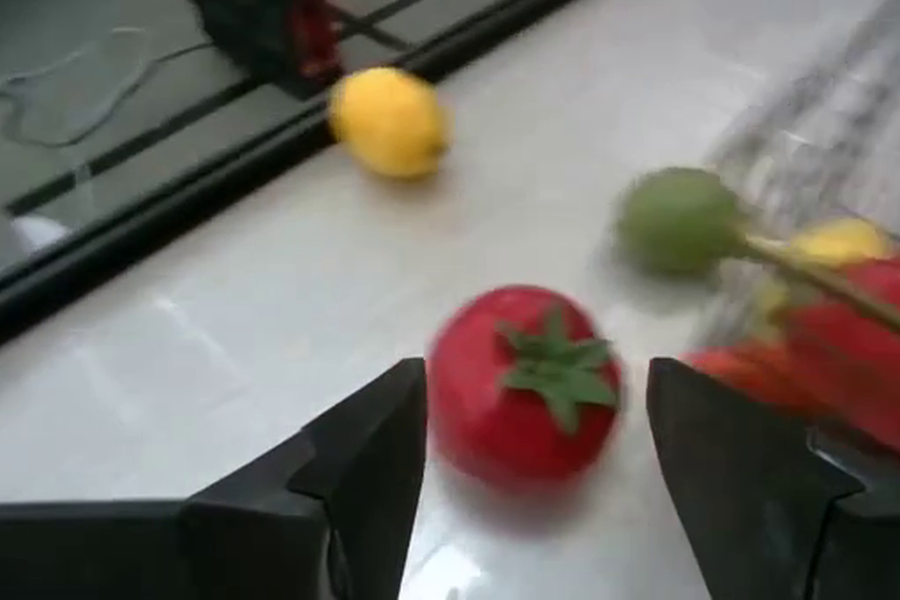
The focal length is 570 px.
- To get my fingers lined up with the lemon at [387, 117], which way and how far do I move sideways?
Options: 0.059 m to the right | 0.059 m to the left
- 0.059 m to the left
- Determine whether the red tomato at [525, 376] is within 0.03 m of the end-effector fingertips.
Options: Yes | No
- No
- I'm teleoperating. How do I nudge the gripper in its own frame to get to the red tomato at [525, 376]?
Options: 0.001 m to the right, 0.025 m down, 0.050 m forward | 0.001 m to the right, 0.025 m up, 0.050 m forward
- 0.001 m to the right, 0.025 m down, 0.050 m forward
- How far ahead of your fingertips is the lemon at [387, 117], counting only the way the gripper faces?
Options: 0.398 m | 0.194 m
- 0.194 m
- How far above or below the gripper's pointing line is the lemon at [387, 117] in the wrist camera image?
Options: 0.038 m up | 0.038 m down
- 0.038 m up
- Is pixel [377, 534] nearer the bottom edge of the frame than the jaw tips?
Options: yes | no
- yes
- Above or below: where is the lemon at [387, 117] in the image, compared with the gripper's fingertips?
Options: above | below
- above
